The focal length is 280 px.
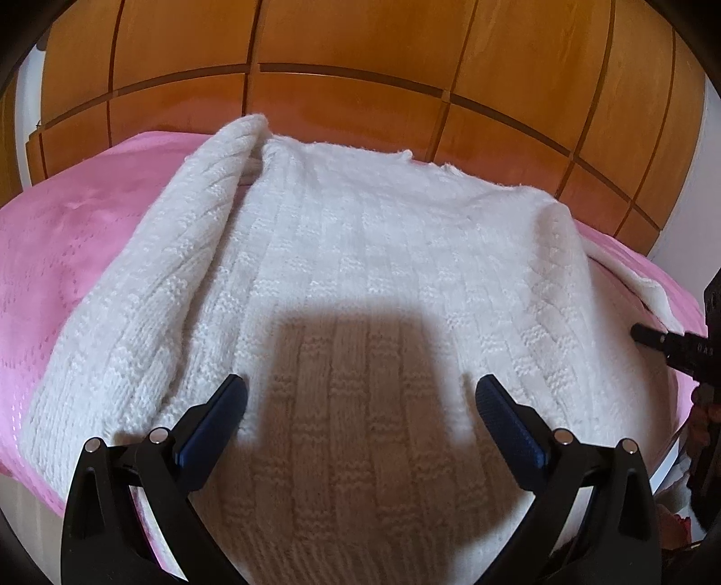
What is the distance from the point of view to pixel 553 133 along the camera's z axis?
40.6 cm

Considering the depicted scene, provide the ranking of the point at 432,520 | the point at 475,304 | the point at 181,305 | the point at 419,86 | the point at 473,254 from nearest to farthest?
the point at 432,520 → the point at 181,305 → the point at 475,304 → the point at 473,254 → the point at 419,86

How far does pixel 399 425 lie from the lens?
3.84 inches

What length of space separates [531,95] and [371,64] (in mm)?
320

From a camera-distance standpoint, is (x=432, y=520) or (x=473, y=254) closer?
(x=432, y=520)

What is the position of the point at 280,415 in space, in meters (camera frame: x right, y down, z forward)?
(-0.029, 0.044, 0.094)

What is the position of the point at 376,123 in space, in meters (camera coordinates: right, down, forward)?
(0.030, -0.318, 0.433)

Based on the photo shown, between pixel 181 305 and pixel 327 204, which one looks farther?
pixel 327 204

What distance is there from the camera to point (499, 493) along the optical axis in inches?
3.08

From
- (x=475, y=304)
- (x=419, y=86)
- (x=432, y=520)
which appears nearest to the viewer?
(x=432, y=520)

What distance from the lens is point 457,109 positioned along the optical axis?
15.88 inches

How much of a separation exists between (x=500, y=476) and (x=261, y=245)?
167 mm

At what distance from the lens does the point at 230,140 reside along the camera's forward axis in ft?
0.562

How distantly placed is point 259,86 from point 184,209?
0.414 meters

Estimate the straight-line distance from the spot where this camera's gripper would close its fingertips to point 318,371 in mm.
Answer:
28

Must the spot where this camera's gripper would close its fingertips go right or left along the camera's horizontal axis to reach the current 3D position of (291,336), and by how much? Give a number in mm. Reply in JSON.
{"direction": "left", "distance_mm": 29}

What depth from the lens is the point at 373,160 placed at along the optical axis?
0.957ft

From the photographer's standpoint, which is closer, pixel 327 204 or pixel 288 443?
pixel 288 443

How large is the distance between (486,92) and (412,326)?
507mm

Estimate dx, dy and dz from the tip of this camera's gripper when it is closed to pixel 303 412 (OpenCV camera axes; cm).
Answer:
(-2.1, 0.8, -3.4)

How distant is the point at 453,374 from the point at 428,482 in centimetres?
5.1

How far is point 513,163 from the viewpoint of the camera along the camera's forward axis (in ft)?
1.556

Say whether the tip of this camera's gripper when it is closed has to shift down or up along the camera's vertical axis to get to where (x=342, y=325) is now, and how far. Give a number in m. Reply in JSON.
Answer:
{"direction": "up", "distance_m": 0.022}

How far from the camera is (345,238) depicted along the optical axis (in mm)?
172

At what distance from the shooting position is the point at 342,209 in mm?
194

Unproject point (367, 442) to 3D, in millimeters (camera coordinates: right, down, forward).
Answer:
(3, 53, 92)

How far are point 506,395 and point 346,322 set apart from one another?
3.01 inches
